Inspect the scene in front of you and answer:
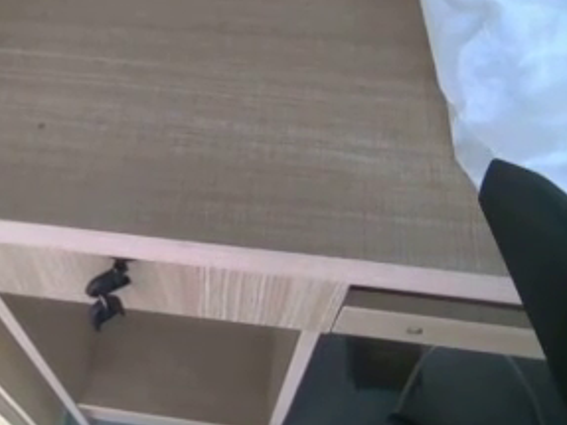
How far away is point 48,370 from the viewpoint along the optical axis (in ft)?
2.323

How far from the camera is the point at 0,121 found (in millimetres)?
382

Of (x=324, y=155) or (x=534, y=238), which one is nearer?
(x=534, y=238)

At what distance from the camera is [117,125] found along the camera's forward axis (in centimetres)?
39.1

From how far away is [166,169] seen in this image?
0.378 meters

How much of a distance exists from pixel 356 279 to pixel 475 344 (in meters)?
0.167

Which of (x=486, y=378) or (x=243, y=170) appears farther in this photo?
(x=486, y=378)

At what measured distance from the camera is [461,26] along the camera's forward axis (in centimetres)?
36.2

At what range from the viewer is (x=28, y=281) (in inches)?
17.77

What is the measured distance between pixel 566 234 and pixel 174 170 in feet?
0.949

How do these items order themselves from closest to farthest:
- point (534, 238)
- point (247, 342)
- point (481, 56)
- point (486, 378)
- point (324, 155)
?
point (534, 238), point (481, 56), point (324, 155), point (247, 342), point (486, 378)

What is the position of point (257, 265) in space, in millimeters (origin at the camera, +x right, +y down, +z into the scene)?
(-16, 31, 369)

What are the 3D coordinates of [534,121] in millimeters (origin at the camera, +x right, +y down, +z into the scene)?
(123, -45, 348)

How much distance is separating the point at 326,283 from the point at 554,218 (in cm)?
31.3

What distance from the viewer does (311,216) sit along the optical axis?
1.222 ft

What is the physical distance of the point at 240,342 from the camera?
928 mm

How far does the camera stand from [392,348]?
3.522ft

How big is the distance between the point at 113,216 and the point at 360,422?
0.748m

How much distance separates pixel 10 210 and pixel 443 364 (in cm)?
85.5

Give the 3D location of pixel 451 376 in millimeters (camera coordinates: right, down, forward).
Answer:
(254, 256, 1057)

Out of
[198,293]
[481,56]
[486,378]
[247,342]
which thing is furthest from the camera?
[486,378]

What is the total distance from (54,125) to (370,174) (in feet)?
0.637

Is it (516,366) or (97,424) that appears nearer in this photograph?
(97,424)
